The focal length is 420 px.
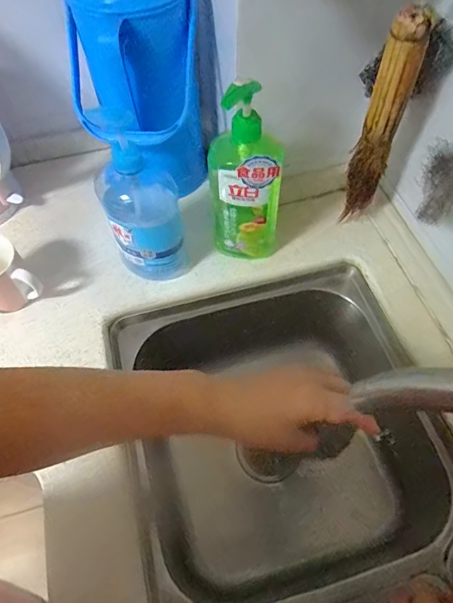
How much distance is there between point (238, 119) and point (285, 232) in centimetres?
23.3

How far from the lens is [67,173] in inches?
30.92

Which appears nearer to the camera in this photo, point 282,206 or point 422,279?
point 422,279

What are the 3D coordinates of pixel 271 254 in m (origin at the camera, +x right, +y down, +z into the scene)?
(0.072, -0.075, 0.663)

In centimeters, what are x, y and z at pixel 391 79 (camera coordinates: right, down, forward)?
(17.6, -23.7, 44.8)

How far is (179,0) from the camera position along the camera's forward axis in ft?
1.713

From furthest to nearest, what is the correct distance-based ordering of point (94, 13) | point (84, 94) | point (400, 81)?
1. point (84, 94)
2. point (94, 13)
3. point (400, 81)

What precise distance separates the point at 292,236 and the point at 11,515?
74.6 cm

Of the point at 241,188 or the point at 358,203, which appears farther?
the point at 358,203

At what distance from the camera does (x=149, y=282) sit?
63.5 cm

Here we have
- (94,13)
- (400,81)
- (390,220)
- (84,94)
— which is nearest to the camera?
(400,81)

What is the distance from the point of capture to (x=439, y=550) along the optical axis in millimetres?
475

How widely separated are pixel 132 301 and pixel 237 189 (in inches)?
8.95

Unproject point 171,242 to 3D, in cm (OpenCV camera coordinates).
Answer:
(-7.6, -8.2, 57.7)

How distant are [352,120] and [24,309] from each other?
0.579 meters

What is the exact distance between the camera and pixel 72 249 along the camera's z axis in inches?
26.63

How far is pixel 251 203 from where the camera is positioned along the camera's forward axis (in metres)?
0.552

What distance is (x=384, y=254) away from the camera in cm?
64.7

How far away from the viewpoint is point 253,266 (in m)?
0.652

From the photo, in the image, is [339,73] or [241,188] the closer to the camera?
[241,188]

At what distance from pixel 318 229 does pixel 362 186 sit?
0.115 metres

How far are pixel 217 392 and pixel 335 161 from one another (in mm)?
526

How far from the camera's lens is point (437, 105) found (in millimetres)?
521
